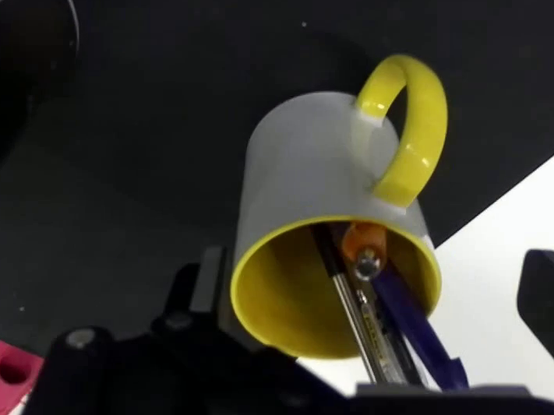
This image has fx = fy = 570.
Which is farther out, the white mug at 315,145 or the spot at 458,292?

The spot at 458,292

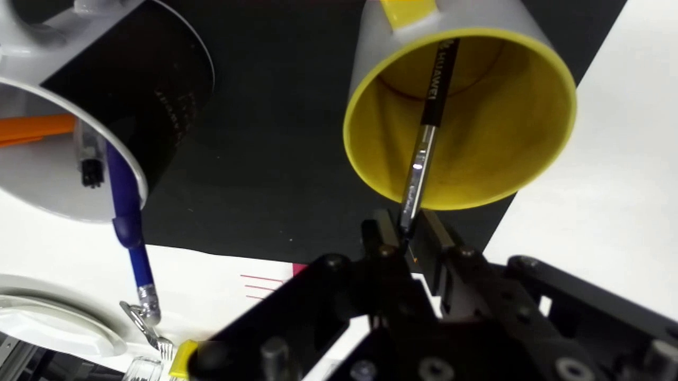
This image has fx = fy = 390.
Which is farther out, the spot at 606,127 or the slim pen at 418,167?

The spot at 606,127

